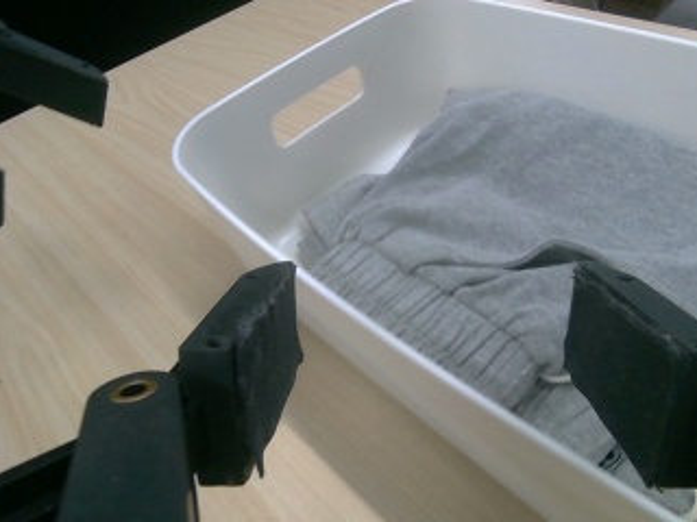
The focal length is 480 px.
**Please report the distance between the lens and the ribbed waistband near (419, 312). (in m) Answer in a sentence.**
The ribbed waistband near (419, 312) lies at roughly 0.204 metres from the camera.

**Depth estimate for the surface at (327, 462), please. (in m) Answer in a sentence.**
The depth of the surface at (327, 462) is 0.211 metres.

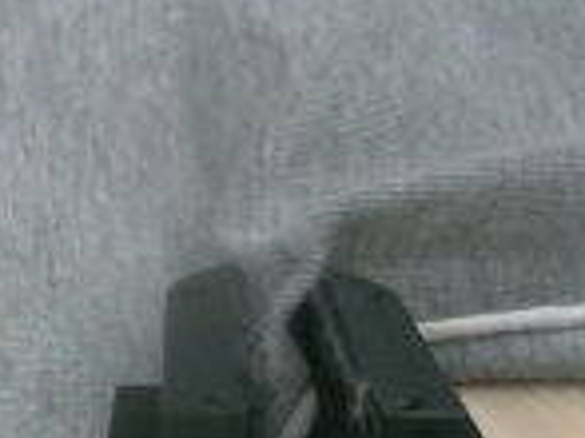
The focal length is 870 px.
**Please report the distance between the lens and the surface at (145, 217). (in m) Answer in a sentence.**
The surface at (145, 217) lies at roughly 0.100 metres from the camera.

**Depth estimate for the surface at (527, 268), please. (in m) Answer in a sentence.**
The depth of the surface at (527, 268) is 0.105 metres.

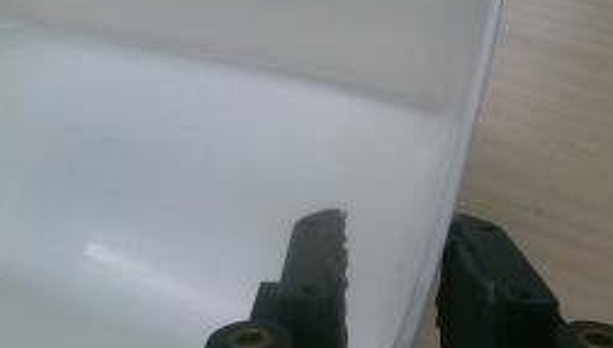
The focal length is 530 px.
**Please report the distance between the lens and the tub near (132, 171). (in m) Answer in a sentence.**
The tub near (132, 171) lies at roughly 0.241 metres from the camera.

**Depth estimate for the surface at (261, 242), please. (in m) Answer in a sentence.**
The depth of the surface at (261, 242) is 0.212 metres.

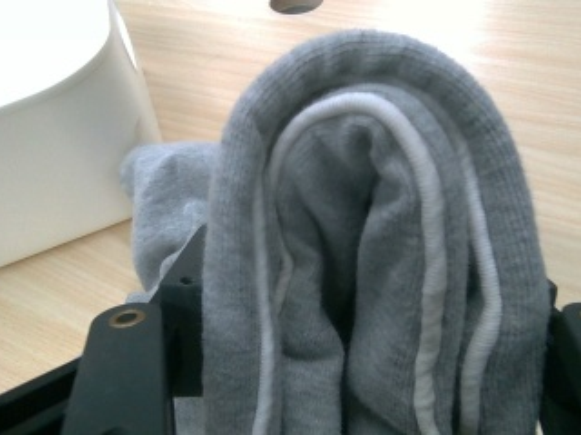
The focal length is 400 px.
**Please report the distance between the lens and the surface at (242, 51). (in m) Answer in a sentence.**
The surface at (242, 51) lies at roughly 0.323 metres from the camera.

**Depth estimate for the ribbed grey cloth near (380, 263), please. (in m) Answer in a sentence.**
The depth of the ribbed grey cloth near (380, 263) is 0.066 metres.

